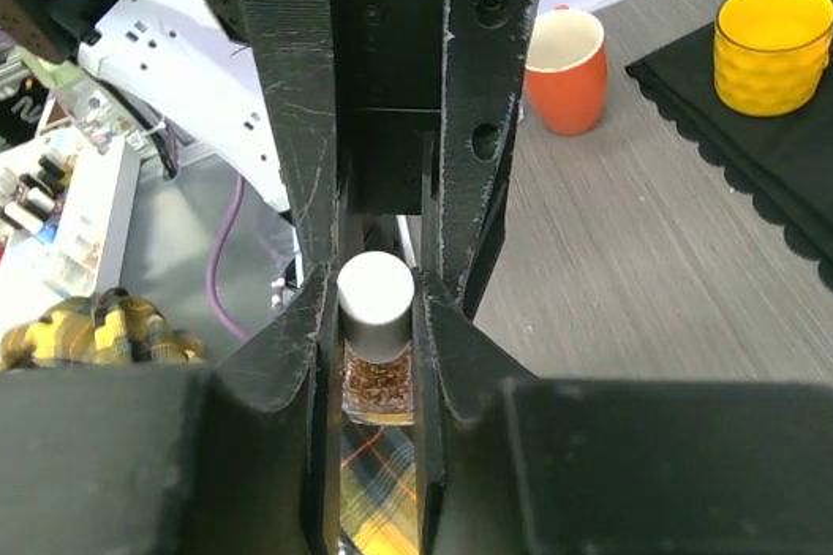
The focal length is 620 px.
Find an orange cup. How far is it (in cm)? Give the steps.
Pixel: (566, 62)
Edge pixels: (565, 7), (565, 135)
Size in pixels = 135 - 7 = 128 px
Actual size ≈ 12.2 cm
Depth = focal length × actual size / size in pixels = 620 × 12.2 / 128 = 59.1 cm
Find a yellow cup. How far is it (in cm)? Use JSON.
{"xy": [776, 27], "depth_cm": 52.1}
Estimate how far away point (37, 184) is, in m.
0.803
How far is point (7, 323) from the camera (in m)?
0.694
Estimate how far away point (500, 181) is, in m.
0.166
